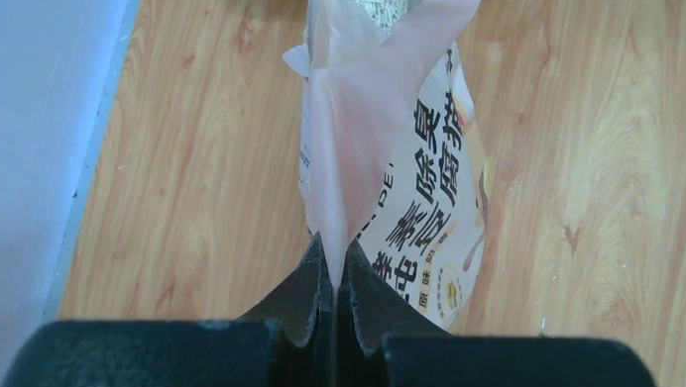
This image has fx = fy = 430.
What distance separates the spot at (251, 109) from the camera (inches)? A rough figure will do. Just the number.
18

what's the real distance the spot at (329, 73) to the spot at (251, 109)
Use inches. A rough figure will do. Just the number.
14

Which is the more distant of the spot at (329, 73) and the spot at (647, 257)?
spot at (647, 257)

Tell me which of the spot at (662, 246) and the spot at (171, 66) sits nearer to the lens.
spot at (662, 246)

